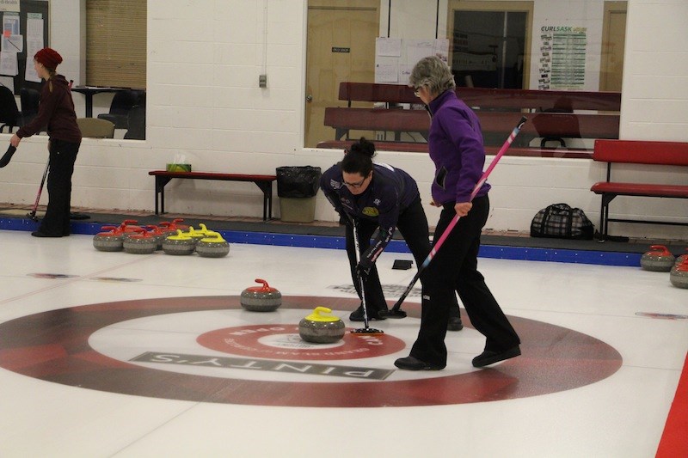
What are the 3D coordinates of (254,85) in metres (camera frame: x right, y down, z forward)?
(-0.92, -1.49, 19.84)

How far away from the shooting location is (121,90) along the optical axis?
21047 millimetres

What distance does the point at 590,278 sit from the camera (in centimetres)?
1456

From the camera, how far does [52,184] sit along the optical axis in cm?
1700

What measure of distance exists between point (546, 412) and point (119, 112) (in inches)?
552

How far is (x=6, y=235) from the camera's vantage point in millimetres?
17547

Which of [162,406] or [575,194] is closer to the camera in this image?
[162,406]

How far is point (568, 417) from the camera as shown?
23.6 ft

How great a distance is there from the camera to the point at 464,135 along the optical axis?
8133 millimetres

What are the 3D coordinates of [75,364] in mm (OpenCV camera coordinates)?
(-1173, 593, 8352)

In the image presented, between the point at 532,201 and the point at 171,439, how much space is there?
1269 cm

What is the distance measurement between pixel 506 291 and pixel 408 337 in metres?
3.19

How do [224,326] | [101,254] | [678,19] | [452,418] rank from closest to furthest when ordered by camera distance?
1. [452,418]
2. [224,326]
3. [101,254]
4. [678,19]

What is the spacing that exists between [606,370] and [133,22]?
42.5ft

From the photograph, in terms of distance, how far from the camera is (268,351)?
902 cm

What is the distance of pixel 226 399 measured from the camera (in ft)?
24.1

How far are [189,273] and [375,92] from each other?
673cm

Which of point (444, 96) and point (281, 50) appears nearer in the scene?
point (444, 96)

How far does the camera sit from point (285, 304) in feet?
38.0

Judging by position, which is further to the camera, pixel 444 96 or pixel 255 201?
pixel 255 201

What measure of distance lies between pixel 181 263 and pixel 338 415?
767cm

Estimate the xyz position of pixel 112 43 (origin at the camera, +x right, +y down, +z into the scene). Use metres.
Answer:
(-2.56, -2.05, 21.17)

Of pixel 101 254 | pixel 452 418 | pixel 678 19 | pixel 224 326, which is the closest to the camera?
pixel 452 418
